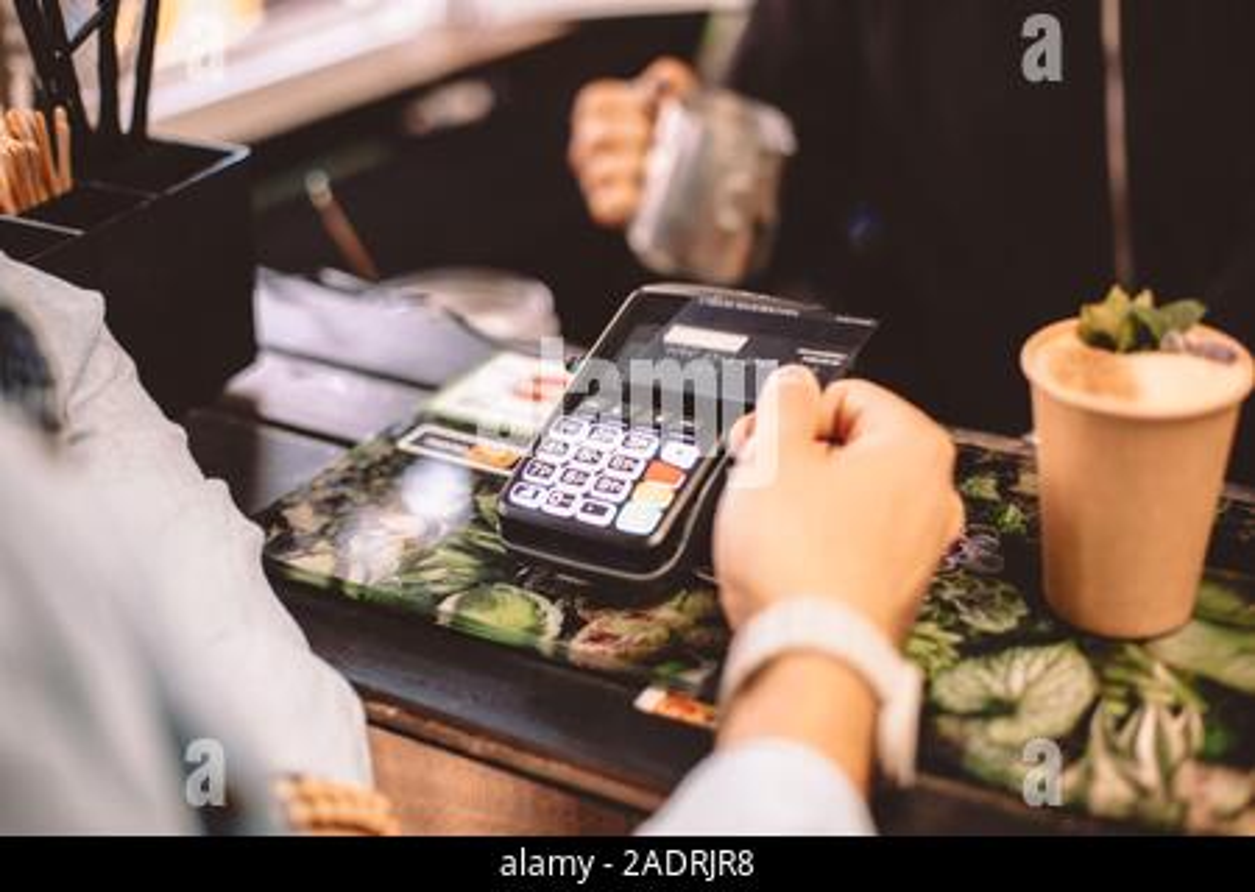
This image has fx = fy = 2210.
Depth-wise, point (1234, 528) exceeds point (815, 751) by sixteen centimetres.
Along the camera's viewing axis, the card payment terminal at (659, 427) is eighty-seven centimetres out.
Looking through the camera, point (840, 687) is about seventy-three centimetres away.
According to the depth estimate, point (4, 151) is ninety-five centimetres from the camera.
